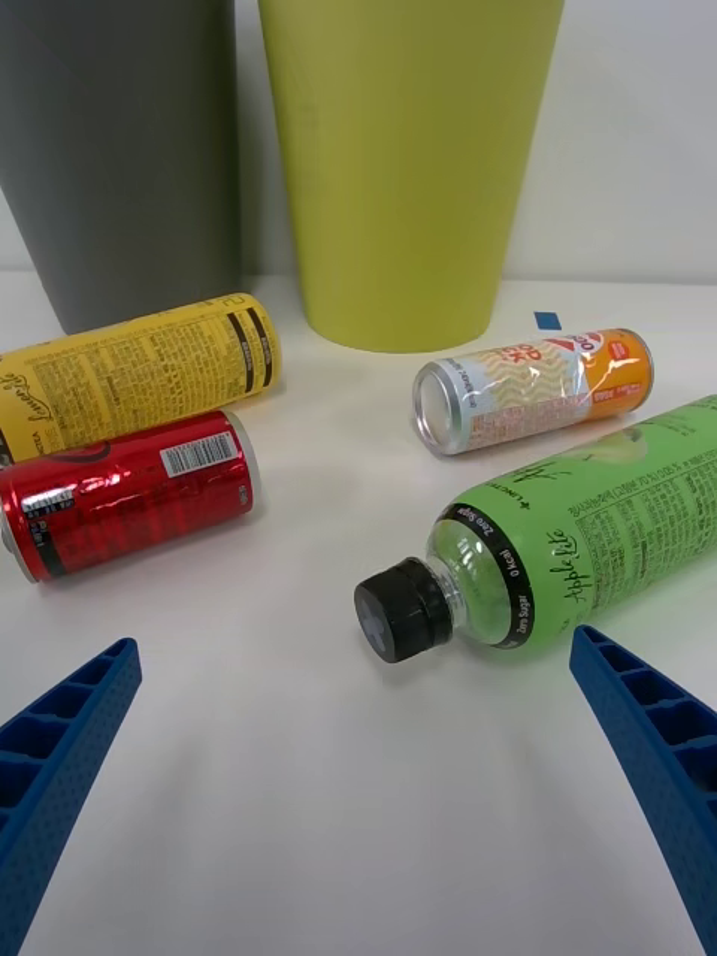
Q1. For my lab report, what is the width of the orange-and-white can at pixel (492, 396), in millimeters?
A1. 51

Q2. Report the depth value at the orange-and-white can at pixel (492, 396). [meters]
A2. 0.306

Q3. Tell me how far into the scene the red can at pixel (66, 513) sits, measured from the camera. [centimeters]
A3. 23.5

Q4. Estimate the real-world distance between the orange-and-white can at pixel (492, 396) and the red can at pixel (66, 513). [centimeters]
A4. 20.9

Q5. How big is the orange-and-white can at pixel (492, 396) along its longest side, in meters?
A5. 0.139

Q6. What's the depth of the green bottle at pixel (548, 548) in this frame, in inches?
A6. 7.7

